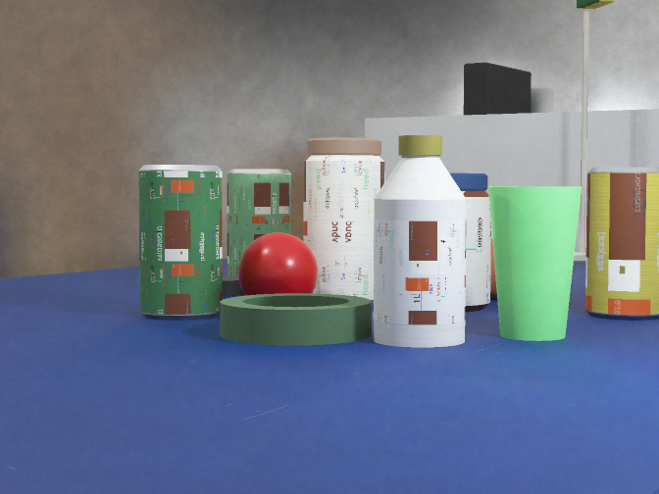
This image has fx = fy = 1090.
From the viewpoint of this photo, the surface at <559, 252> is 0.74 metres away.
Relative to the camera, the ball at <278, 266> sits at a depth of 0.88 metres.
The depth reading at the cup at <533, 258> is 0.74 metres.
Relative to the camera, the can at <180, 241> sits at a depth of 0.86 metres.
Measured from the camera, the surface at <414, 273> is 0.72 metres away.
